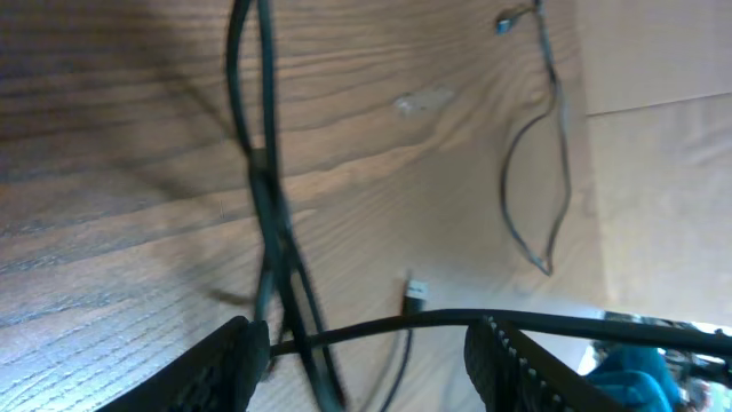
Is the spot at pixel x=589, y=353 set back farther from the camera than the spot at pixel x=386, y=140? Yes
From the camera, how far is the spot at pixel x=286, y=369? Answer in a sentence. The spot at pixel x=286, y=369 appears at a camera distance of 20.3cm.
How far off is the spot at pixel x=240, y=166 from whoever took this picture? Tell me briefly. The spot at pixel x=240, y=166 sits 18.6cm from the camera.
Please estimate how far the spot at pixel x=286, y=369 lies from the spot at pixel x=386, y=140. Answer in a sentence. The vector from the spot at pixel x=286, y=369 to the spot at pixel x=386, y=140 has a length of 16.1cm.
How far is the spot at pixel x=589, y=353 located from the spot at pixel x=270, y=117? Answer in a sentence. Between the spot at pixel x=589, y=353 and the spot at pixel x=270, y=117, the distance is 70.7cm.
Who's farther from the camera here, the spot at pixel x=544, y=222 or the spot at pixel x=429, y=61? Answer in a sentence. In terms of distance to the camera, between the spot at pixel x=544, y=222 and the spot at pixel x=429, y=61 the larger belongs to the spot at pixel x=544, y=222.
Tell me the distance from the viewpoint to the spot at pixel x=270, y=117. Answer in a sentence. The spot at pixel x=270, y=117 appears at a camera distance of 18.7cm.
